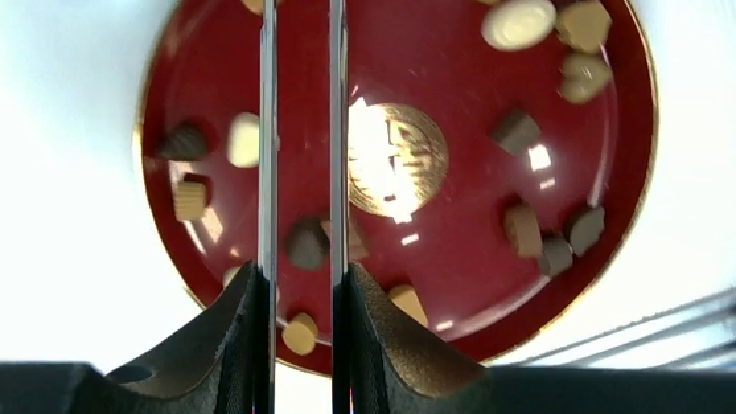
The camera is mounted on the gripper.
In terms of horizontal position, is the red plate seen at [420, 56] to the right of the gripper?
Yes

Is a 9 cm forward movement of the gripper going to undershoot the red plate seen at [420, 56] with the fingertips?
Yes

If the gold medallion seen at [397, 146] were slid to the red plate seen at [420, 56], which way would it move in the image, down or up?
Up

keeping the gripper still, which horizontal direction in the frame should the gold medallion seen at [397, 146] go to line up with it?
Left

